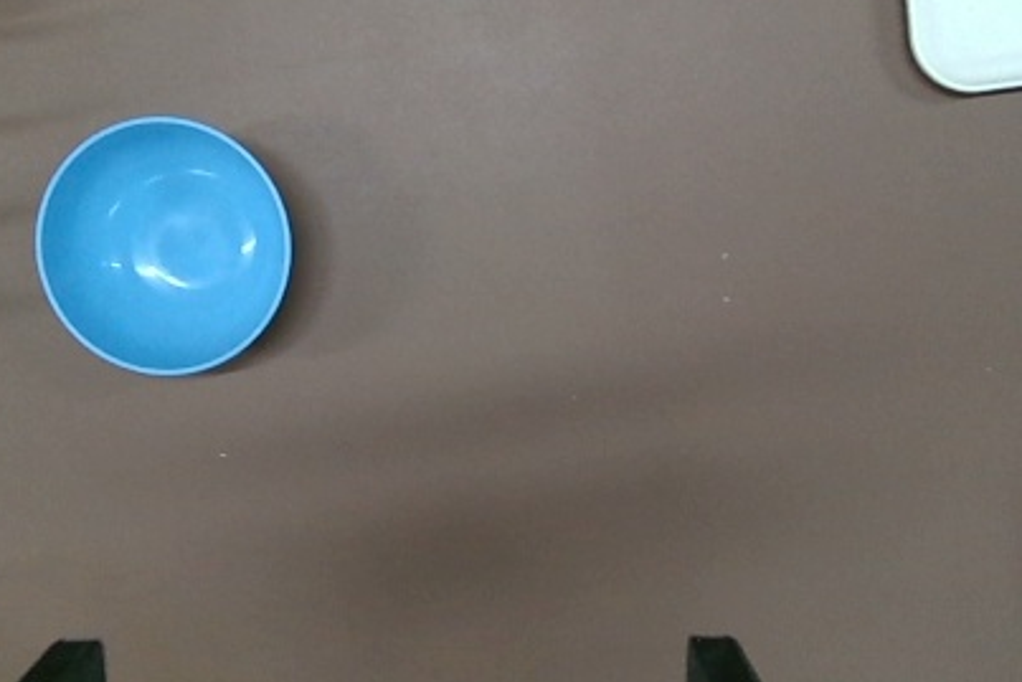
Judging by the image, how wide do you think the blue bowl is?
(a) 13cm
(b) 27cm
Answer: (a)
